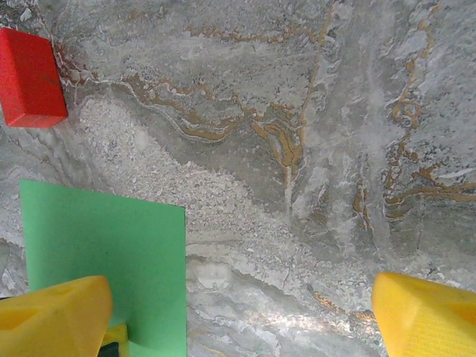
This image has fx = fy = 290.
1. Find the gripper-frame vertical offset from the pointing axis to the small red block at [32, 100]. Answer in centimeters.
For the arm to point straight at the small red block at [32, 100], its up/down shift in the gripper's frame is 3.7 centimeters up.
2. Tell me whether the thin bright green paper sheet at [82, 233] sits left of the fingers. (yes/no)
yes
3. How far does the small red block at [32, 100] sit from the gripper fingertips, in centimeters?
Around 19.6 centimeters, I'd say.
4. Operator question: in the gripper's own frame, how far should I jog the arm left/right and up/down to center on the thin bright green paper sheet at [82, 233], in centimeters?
Move 12.3 centimeters to the left and 6.3 centimeters down.
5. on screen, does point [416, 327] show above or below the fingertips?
In the image, point [416, 327] is below the fingertips.
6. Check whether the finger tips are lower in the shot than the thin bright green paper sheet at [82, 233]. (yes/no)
Yes.
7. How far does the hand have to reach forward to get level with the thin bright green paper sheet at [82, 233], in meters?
Approx. 0.117 meters.
